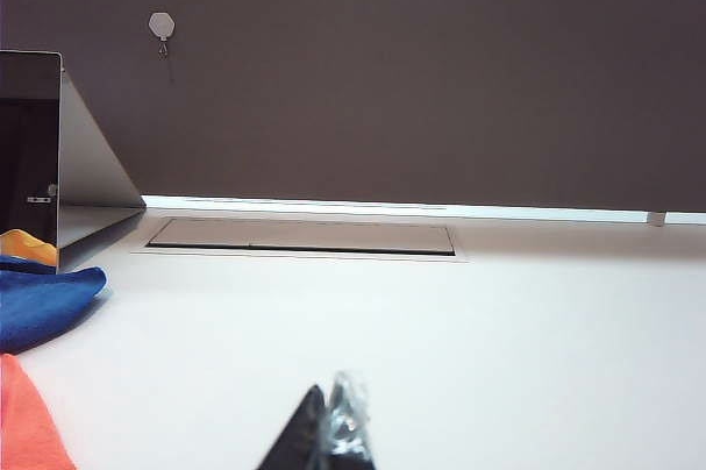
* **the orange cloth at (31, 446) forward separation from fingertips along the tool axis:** 0.12 m
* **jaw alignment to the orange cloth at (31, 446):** 0.20 m to the left, 0.21 m down
